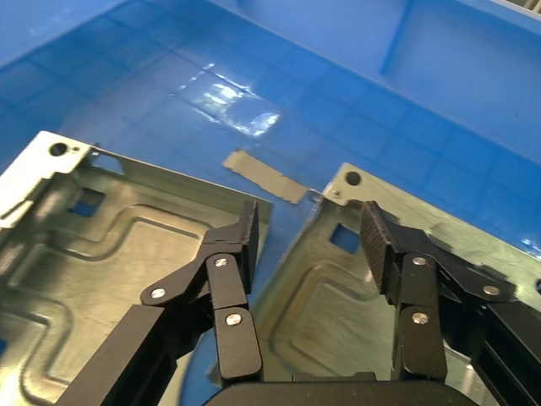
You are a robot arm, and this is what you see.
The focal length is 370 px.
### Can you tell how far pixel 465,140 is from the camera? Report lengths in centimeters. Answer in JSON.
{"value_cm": 22.0}

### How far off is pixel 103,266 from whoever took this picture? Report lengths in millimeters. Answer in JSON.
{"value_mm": 163}

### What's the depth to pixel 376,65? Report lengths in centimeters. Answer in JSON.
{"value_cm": 23.3}

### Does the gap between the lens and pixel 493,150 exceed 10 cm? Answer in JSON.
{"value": true}

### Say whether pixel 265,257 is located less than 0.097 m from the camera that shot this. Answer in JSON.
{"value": false}

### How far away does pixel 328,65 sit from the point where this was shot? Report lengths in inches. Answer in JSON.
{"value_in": 9.8}

